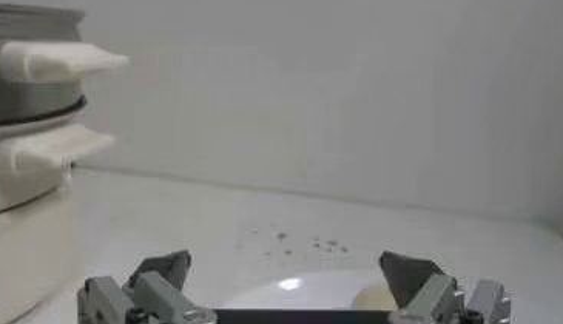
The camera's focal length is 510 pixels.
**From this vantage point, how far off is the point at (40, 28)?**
31.7 centimeters.

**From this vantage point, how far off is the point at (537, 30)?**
62.4 centimeters.

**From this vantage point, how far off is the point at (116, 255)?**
48.3 centimeters.

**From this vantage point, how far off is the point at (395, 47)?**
64.6 centimeters.

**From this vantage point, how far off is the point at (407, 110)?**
66.5 centimeters.

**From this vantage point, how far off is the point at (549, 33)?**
62.4 centimeters.

